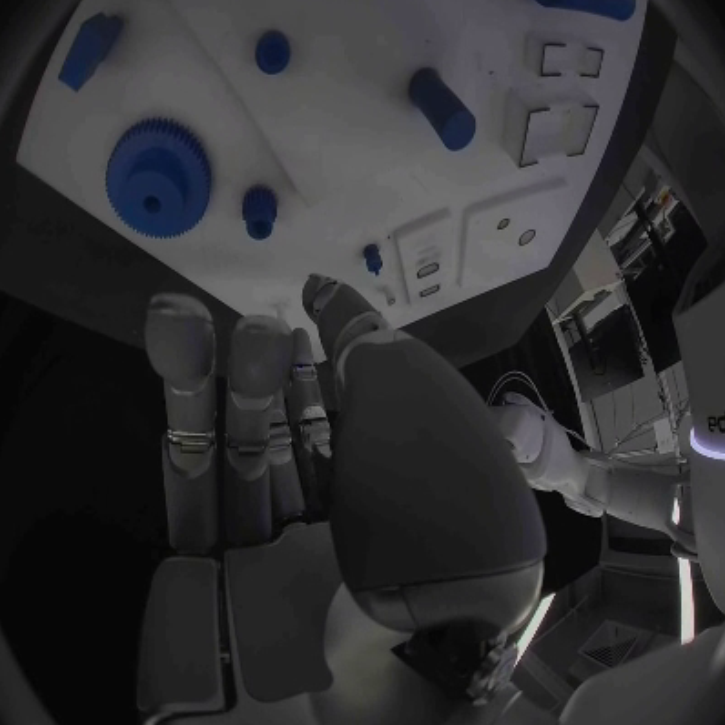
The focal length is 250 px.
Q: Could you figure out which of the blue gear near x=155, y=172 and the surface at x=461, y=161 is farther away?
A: surface at x=461, y=161
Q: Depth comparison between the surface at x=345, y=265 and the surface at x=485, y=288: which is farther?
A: surface at x=485, y=288
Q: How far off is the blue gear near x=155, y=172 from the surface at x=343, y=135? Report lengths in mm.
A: 96
